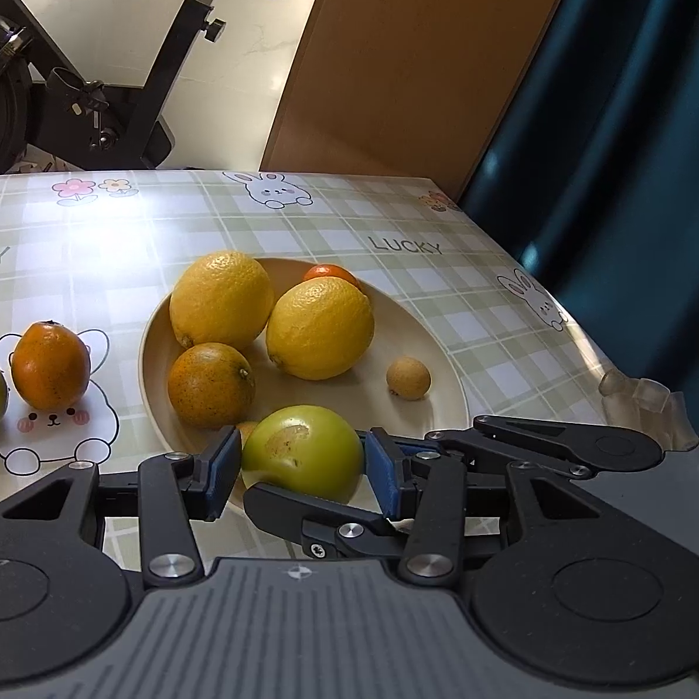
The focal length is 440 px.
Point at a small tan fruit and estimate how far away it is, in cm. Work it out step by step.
Pixel: (408, 378)
Edge pixels: (387, 368), (429, 389)
Size in the image = sqrt((429 - 387)**2 + (389 - 368)**2) = 47 px
Physical size ~ 3.0 cm
Depth = focal length * physical size / size in the image = 440 * 3.0 / 47 = 28.1 cm
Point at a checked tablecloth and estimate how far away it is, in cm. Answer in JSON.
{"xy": [17, 266], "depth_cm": 25.9}
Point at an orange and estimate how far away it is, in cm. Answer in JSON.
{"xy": [50, 365], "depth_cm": 17.9}
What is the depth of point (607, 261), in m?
0.443
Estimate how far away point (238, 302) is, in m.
0.226
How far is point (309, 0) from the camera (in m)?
0.885
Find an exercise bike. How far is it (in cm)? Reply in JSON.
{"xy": [75, 102], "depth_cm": 65.7}
